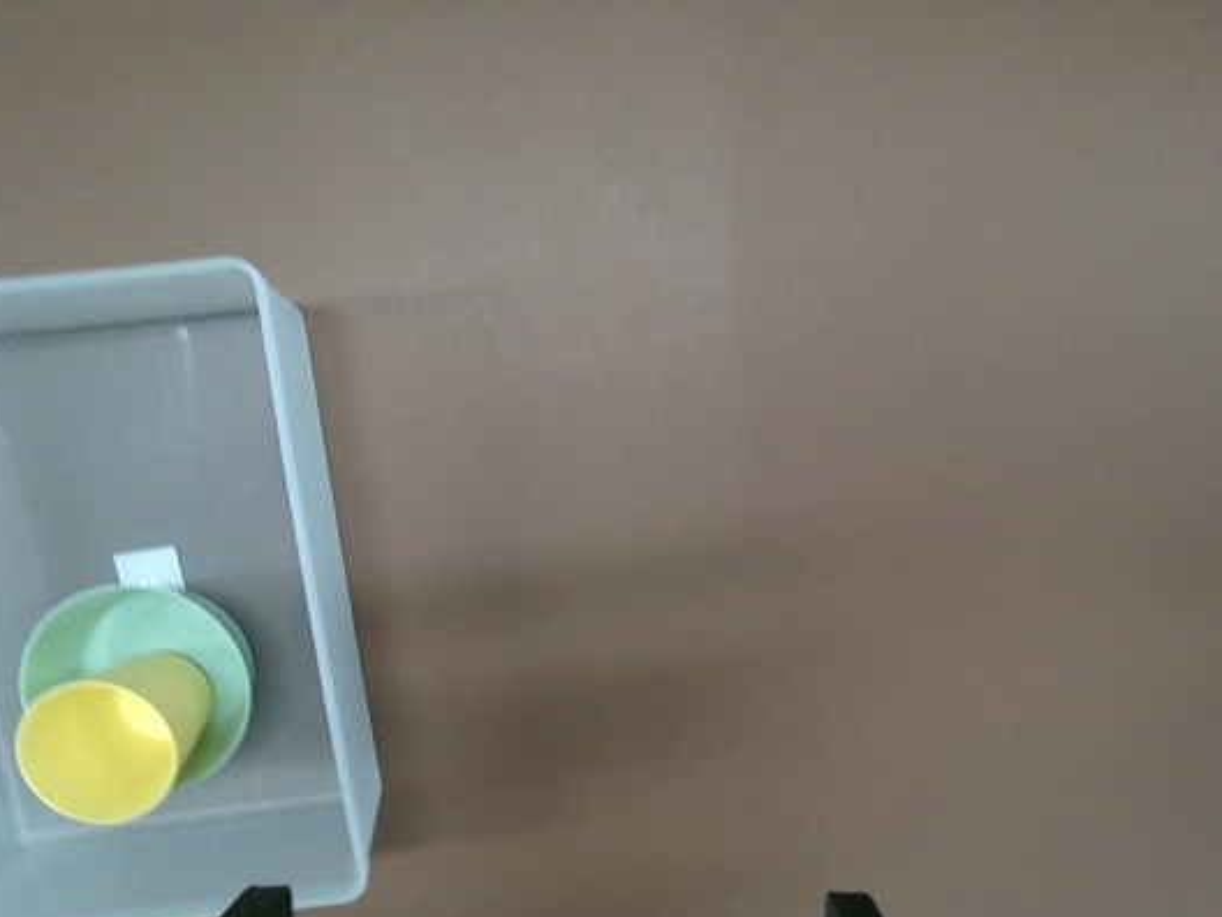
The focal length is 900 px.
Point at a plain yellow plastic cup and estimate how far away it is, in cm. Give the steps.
Location: (107, 739)
Edges: (96, 674), (144, 814)
Apparent size = √((144 − 96)² + (814 − 674)²) = 148 px
Physical size ≈ 7.4 cm
Distance = focal length × physical size ÷ apparent size = 900 × 7.4 ÷ 148 = 45.0 cm
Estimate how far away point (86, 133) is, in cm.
47.5
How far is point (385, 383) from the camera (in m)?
0.51
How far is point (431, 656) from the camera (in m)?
0.55
